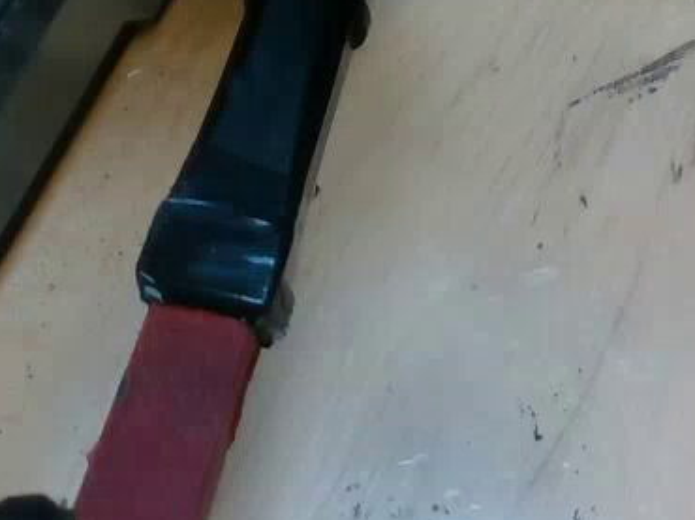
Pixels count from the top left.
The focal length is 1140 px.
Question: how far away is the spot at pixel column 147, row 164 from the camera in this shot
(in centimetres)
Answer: 36.7 centimetres

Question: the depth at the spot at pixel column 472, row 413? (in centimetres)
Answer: 32.8 centimetres

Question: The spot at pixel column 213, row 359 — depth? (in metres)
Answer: 0.193 metres

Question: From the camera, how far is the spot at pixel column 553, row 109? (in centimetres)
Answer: 36.8 centimetres

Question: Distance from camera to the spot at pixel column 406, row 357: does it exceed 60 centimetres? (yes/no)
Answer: No

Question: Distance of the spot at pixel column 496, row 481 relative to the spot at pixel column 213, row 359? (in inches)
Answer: 5.9 inches

